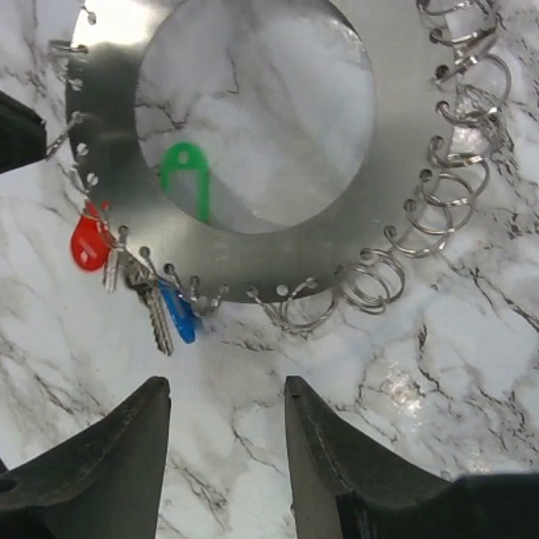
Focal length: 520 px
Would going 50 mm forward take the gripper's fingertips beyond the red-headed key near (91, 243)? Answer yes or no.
no
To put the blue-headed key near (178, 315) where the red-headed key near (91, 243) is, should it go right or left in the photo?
left
